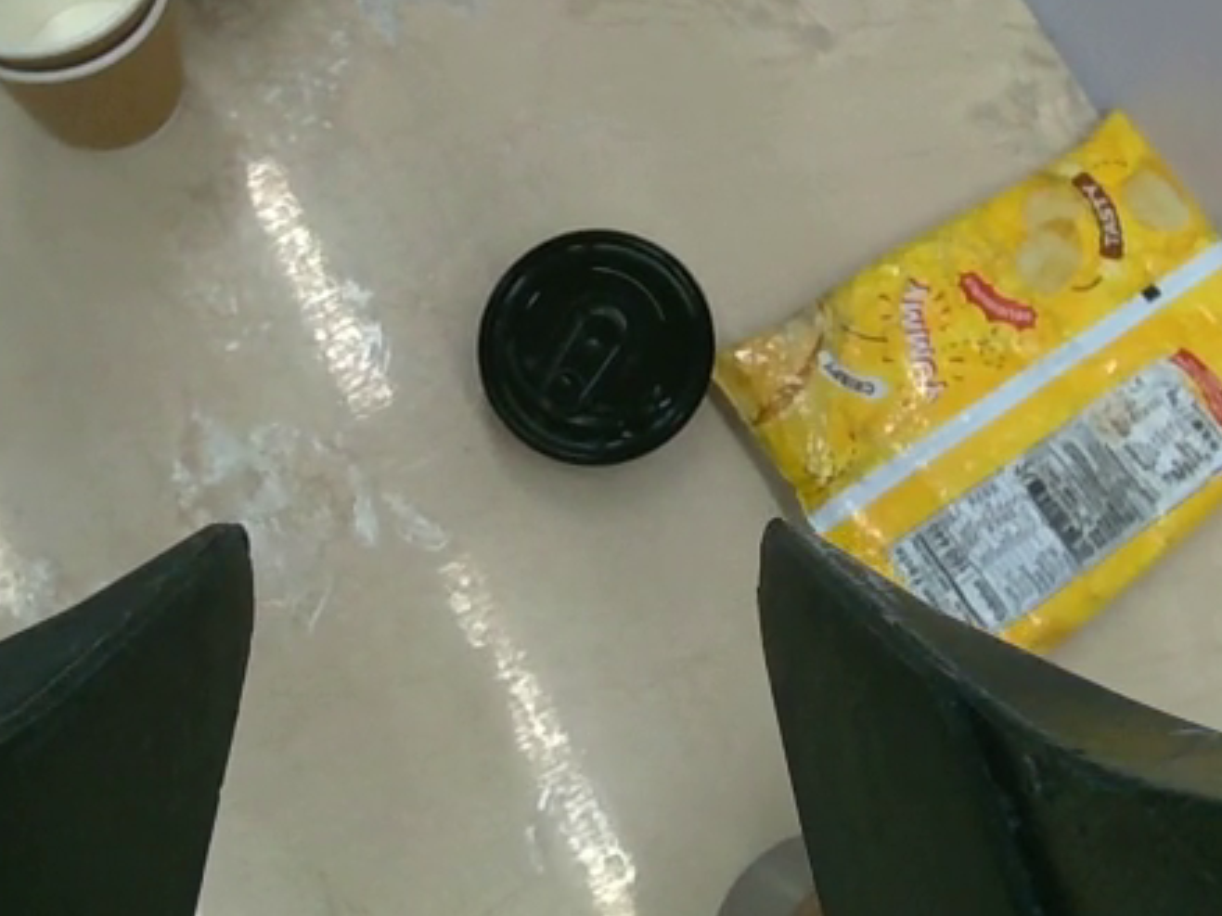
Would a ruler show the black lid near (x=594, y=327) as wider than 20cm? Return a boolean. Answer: false
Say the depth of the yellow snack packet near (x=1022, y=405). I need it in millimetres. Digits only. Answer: 445
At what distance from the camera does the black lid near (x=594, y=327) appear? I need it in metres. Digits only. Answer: 0.430
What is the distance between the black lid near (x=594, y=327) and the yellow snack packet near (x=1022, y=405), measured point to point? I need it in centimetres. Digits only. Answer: 18.0
